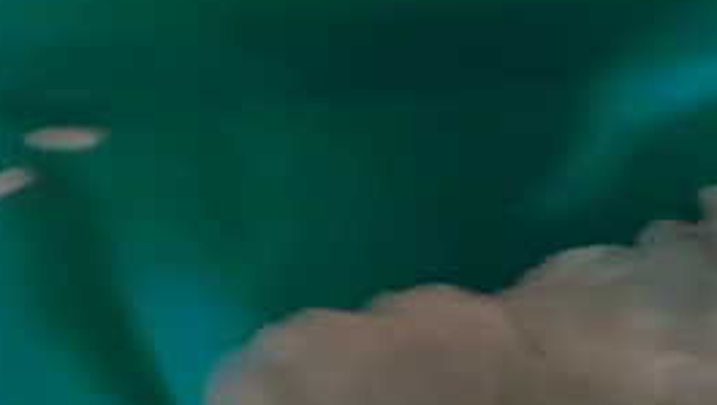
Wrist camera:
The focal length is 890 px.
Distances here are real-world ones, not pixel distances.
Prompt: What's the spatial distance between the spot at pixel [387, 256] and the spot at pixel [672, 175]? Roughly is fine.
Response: 0.03 m

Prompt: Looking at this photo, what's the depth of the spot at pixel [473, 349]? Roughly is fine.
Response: 0.08 m

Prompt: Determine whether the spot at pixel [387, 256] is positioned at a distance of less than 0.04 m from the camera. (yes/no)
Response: no

